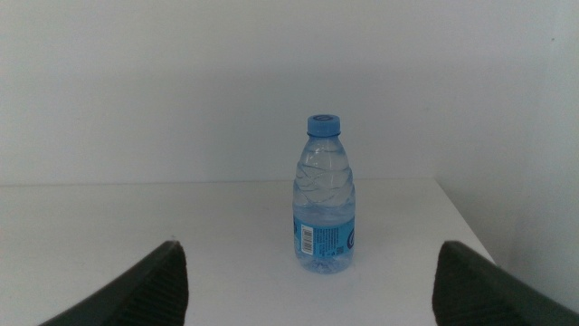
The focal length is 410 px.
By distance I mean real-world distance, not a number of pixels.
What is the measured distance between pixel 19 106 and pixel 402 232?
0.572m

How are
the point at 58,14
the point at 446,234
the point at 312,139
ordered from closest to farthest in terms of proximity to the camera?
the point at 312,139, the point at 446,234, the point at 58,14

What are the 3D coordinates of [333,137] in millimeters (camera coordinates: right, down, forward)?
(47, -26, 388)

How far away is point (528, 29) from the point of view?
544 millimetres

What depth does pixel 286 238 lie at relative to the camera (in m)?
0.493

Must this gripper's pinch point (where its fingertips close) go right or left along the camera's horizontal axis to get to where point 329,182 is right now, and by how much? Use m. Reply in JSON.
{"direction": "right", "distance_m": 0.037}

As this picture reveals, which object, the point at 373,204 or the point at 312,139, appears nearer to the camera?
the point at 312,139

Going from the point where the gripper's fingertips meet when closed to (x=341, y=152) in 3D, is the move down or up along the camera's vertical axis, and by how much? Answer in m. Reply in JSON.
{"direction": "up", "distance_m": 0.044}

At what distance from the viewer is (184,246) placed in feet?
1.580

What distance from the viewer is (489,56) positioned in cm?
56.0

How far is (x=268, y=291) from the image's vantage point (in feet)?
1.322

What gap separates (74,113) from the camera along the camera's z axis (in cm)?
61.0

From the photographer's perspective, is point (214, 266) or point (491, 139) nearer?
point (214, 266)

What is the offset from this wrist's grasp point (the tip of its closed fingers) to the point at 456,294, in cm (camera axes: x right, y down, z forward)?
(3.6, 0.1, -1.5)

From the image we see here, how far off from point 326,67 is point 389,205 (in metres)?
0.211

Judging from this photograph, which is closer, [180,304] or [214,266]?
[180,304]

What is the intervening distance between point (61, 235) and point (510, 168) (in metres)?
0.637

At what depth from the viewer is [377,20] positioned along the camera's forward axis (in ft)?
1.791

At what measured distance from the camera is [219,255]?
46.2 centimetres

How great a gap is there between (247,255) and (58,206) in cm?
31.3

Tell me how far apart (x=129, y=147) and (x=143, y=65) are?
0.130 meters

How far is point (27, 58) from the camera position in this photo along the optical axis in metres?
0.579

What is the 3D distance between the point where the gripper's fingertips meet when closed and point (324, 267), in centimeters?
31.2

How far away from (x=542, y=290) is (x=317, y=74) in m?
0.434

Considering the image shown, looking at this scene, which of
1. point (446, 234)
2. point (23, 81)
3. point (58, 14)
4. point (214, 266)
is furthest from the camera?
point (23, 81)

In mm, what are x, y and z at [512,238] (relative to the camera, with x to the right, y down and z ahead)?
(369, 119, 664)

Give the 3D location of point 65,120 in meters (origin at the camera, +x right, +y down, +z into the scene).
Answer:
(-0.327, -0.066, 0.615)
